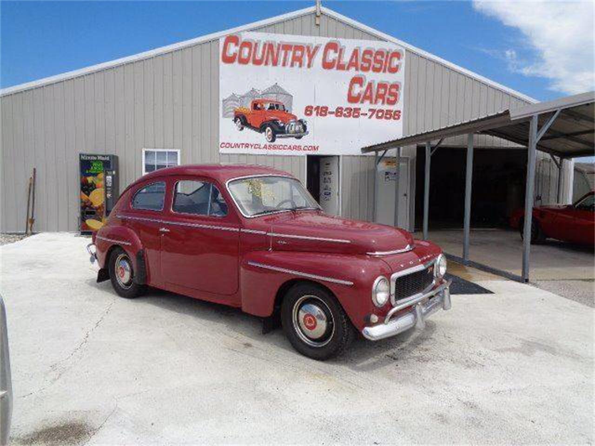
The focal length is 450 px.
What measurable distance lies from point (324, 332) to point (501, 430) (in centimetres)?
151

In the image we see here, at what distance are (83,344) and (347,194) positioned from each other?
381 inches

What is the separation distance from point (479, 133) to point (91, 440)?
13018 millimetres

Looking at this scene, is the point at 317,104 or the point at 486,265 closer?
the point at 486,265

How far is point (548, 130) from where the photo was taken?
10383 mm

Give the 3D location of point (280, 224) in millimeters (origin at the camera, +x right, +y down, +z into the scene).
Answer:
(-168, 11, 4371)

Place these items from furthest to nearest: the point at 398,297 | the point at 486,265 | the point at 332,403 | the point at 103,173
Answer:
the point at 103,173, the point at 486,265, the point at 398,297, the point at 332,403

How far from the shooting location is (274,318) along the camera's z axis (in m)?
4.51

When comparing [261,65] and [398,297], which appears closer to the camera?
[398,297]

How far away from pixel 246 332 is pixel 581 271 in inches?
261

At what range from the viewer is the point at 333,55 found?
12.7 metres

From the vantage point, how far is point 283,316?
4.18 metres

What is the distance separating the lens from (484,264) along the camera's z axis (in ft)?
28.0

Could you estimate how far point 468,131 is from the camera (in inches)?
336

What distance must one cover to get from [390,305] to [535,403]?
1252 millimetres

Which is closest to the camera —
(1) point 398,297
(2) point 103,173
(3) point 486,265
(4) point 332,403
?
(4) point 332,403

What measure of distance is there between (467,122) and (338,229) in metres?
5.28

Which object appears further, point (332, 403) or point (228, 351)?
point (228, 351)

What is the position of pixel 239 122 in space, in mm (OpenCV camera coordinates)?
(-1588, -2728, 12375)

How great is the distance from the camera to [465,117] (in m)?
13.5

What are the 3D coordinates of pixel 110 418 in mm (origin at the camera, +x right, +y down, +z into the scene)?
(-1250, 1309, 3043)

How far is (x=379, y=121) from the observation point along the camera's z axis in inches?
516

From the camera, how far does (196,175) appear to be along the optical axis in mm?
5039
